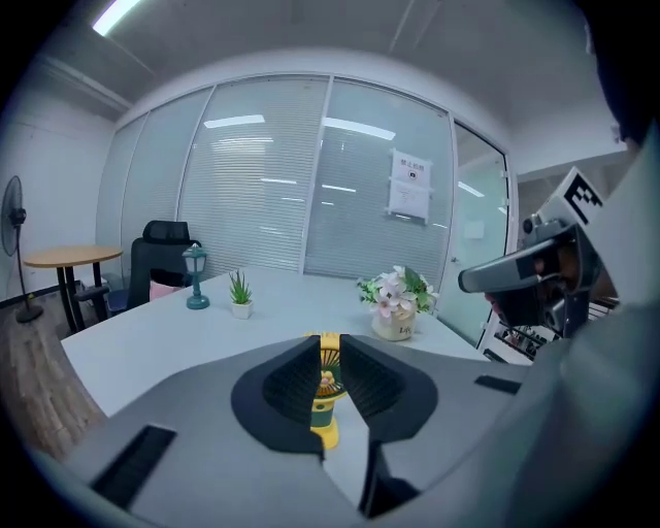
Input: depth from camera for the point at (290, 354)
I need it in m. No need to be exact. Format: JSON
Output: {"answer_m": 0.08}
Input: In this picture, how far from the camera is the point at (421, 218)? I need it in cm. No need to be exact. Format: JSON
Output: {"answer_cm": 102}
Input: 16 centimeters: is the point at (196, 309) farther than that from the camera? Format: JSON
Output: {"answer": true}
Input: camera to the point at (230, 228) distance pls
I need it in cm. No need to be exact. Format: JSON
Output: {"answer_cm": 96}
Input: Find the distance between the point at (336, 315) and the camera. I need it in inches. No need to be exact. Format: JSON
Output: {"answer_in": 20}
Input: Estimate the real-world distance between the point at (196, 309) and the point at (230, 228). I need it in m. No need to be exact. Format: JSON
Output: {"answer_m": 0.76}
